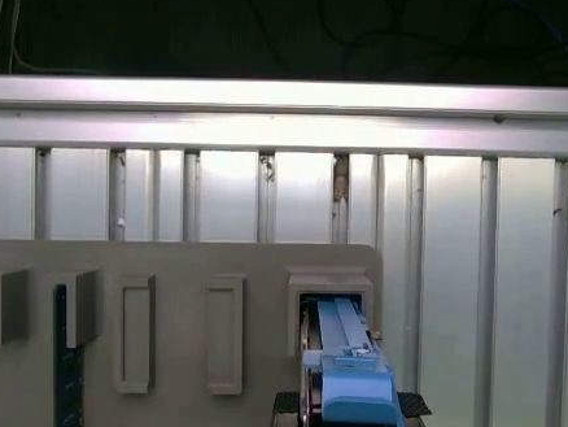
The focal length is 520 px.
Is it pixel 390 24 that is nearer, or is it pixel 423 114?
pixel 423 114

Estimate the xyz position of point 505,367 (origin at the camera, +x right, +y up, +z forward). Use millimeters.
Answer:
(120, -84, 272)

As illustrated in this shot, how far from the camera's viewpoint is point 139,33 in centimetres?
110.2

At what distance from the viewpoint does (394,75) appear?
1083 millimetres

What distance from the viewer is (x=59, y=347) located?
24.9 cm

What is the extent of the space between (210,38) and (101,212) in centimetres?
89.8

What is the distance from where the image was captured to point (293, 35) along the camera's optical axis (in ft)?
3.57

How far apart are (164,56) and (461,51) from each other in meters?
0.63

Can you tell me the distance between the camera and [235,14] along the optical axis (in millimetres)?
1092

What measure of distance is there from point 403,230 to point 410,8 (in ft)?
3.09

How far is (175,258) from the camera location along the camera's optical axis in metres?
0.27

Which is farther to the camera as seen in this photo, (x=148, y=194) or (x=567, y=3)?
(x=567, y=3)

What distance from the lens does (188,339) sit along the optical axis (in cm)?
26.6

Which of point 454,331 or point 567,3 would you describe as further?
point 567,3

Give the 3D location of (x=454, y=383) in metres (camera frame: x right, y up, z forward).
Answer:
(0.092, -0.092, 0.273)

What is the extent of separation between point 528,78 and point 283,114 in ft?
3.23

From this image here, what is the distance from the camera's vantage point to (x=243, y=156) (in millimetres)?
276
